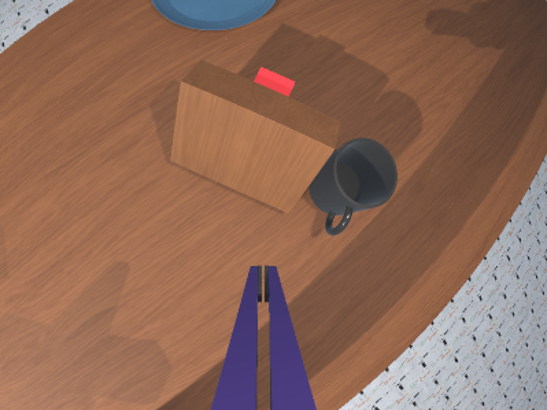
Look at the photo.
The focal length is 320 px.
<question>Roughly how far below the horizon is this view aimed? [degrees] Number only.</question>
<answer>78</answer>
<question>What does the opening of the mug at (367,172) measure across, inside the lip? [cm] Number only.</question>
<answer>8</answer>
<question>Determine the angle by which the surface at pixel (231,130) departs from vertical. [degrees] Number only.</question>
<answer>26</answer>
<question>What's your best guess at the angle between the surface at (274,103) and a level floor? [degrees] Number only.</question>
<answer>26</answer>
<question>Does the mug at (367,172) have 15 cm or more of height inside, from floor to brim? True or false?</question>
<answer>False</answer>
